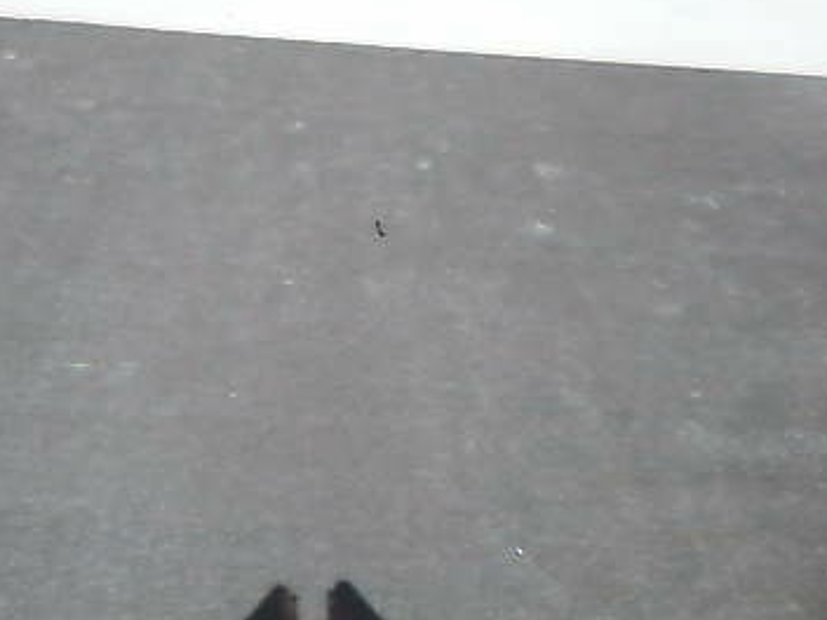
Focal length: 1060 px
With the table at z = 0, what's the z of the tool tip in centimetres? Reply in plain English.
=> I'd estimate 11.7 cm.
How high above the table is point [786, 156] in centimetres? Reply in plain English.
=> It's 0.0 cm up.
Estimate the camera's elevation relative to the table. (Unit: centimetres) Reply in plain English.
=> The camera is at 20.9 cm.
